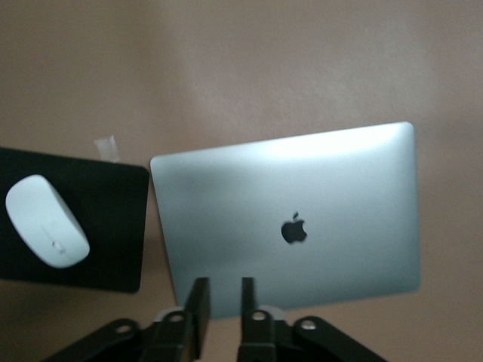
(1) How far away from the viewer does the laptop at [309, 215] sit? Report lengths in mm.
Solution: 345 mm
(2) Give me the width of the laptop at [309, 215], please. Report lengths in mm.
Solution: 209 mm
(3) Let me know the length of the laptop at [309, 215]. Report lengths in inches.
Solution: 11.9 in
